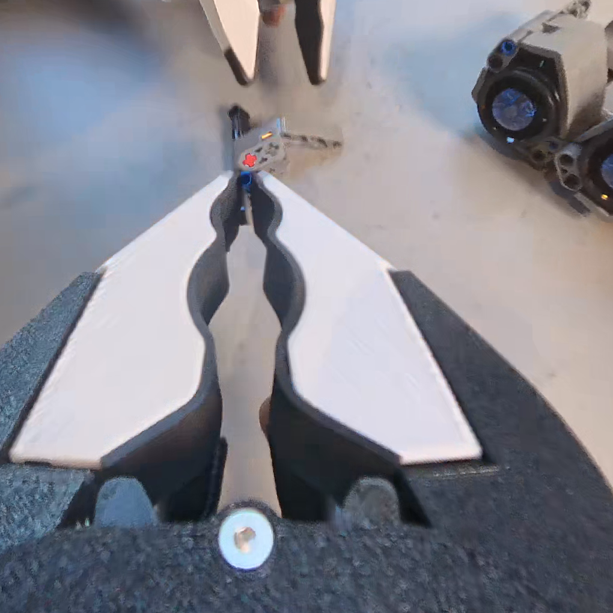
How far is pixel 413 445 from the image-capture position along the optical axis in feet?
0.233

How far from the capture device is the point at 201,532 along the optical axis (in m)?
0.056

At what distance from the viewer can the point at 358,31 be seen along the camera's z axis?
0.232 metres

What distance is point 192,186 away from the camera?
8.46 inches

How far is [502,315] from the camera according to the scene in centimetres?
18.6

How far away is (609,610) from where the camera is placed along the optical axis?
6.0 cm

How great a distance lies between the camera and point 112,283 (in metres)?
0.089

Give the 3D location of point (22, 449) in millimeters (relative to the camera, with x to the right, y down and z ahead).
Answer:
(-38, 18, 64)

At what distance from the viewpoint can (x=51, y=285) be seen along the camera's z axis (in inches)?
8.14

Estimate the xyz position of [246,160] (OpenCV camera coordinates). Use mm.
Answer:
(-20, -49, 153)

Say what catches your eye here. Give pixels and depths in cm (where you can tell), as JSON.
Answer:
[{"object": "grey table", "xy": [491, 330]}, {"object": "small grey connector", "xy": [262, 151], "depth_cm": 15.3}]

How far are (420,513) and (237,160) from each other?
125mm
